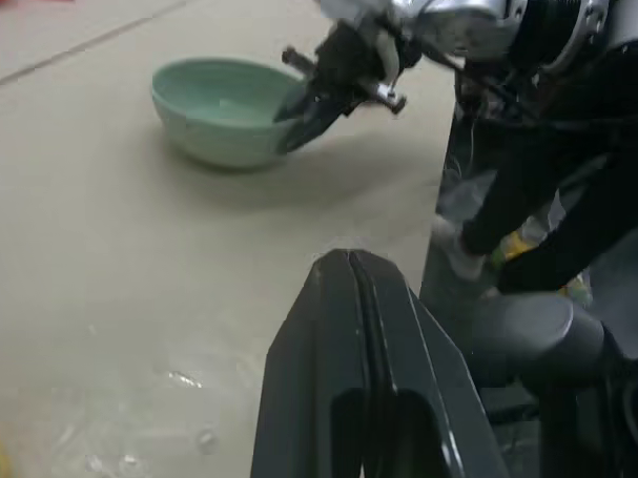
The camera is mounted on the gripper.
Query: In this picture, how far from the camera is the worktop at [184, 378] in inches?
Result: ~9 inches
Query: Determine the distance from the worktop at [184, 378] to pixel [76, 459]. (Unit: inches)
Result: ~2 inches
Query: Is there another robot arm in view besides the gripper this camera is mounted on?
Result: Yes, a second arm is visible at the top right.
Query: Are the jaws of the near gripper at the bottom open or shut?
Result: Shut, or very nearly
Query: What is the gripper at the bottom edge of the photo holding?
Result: It doesn't appear to be holding anything.
